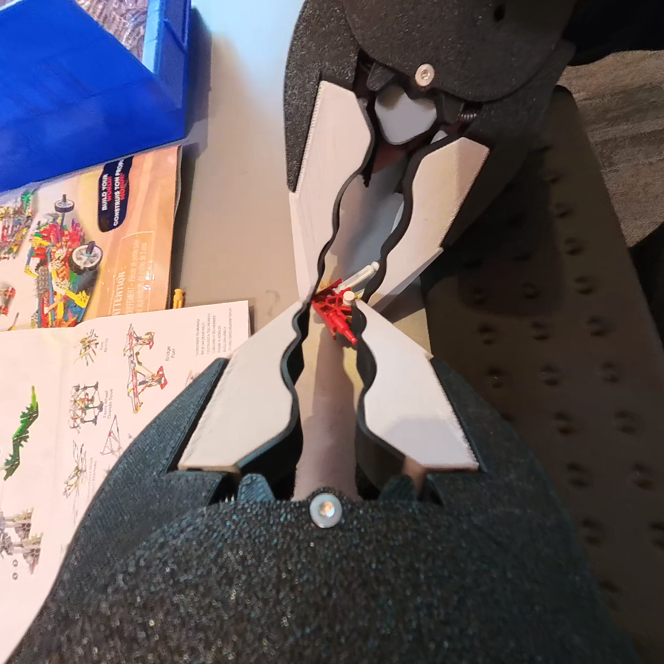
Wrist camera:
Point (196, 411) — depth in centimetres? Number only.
8
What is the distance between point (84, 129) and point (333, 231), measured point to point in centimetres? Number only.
26
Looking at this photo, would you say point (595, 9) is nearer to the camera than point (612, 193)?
Yes.
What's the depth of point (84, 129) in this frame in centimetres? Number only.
23
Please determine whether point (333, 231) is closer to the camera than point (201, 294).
Yes.
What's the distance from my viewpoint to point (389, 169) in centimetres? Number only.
20
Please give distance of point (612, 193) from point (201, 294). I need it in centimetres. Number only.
132
